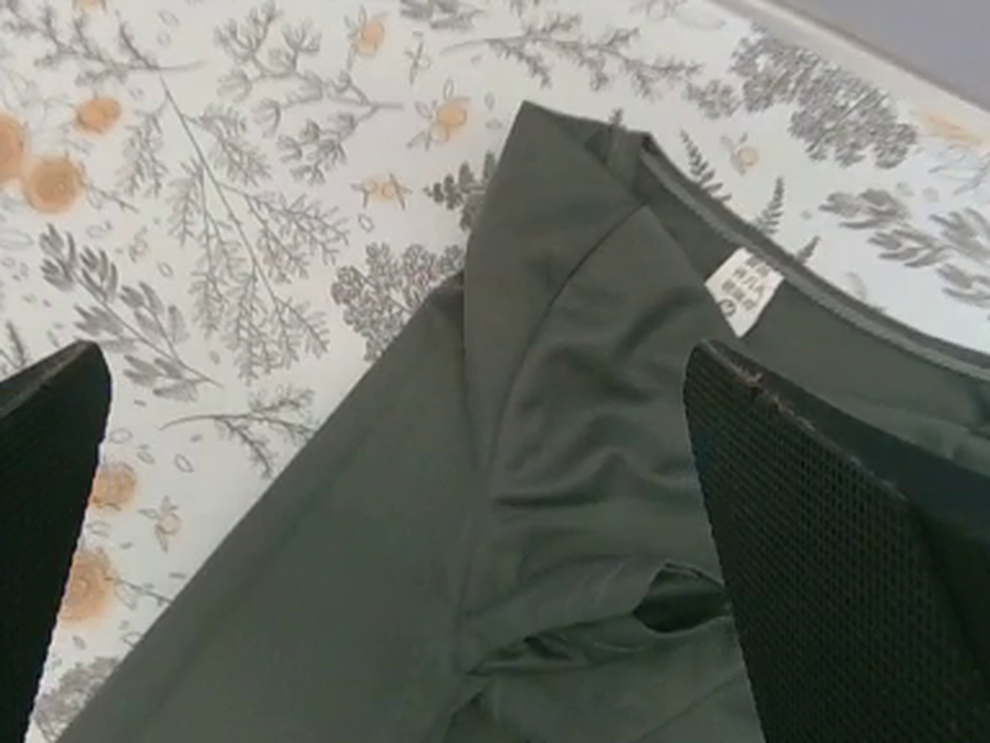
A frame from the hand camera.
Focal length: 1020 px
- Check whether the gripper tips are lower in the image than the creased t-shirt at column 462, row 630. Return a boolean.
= false
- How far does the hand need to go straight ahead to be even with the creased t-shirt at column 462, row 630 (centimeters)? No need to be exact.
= 4
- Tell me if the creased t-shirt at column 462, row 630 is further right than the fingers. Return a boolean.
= true
